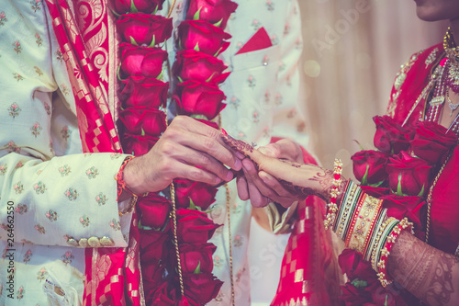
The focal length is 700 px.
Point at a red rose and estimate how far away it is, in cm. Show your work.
Pixel: (144, 28)
Edge pixels: (117, 26), (171, 30)
Span in pixels = √((171 - 117)² + (30 - 26)²) = 54 px
Actual span ≈ 7.5 cm
Depth = focal length · actual span / span in pixels = 700 · 7.5 / 54 = 97.2 cm
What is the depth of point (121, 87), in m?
0.99
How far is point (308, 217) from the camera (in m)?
1.09
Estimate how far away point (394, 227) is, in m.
0.89
